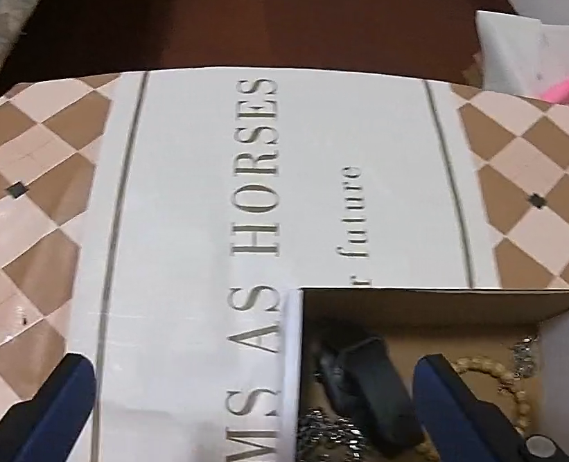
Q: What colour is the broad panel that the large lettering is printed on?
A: The panel behind the lettering is white.
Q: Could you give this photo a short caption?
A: An open box of jewellery and accessories sits on a surface printed with diamonds and lettering.
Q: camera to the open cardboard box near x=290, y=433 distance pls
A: 147 millimetres or so.
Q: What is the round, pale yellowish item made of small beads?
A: A beaded bracelet
